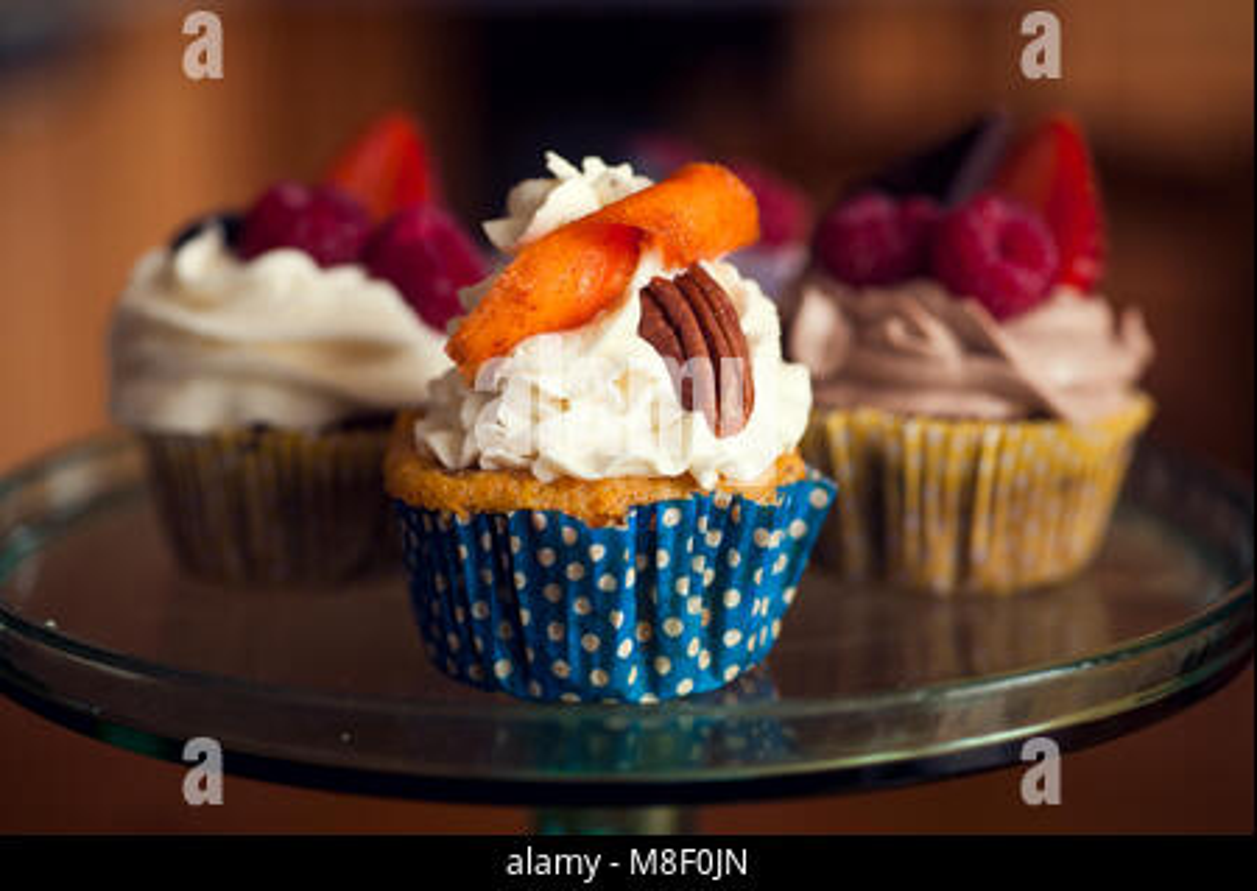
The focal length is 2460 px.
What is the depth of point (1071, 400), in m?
0.476
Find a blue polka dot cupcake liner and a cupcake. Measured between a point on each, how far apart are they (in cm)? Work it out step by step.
Blue polka dot cupcake liner: at (610, 590), depth ≈ 39.9 cm
Cupcake: at (610, 451), depth ≈ 39.2 cm
Gap in the image plane ≈ 2.3 cm
Depth gap = 39.9 − 39.2 = 0.7 cm
Distance = √(gap in the image plane² + depth gap²) = √(2.3² + 0.7²) = 2.4 cm
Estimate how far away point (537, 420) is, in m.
0.393
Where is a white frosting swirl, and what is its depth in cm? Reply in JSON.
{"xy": [613, 389], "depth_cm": 39.1}
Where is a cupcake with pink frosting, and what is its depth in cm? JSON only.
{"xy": [970, 367], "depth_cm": 46.9}
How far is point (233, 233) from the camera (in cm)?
47.8
